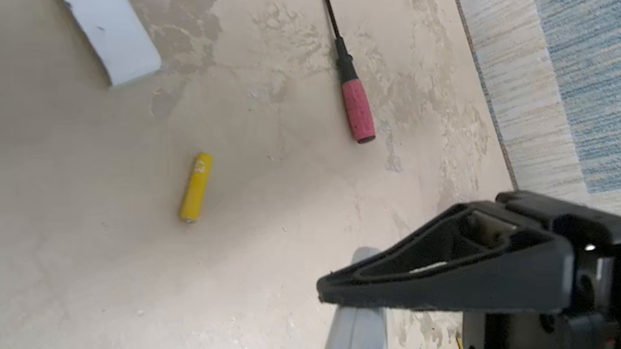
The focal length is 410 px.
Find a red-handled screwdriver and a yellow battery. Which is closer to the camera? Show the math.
Red-handled screwdriver: at (356, 102), depth ≈ 38.4 cm
Yellow battery: at (198, 178), depth ≈ 26.2 cm
Depths: 26.2 < 38.4
Closer to the camera: yellow battery
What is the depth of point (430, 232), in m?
0.17
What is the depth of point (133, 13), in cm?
24.6
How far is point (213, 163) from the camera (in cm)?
28.2
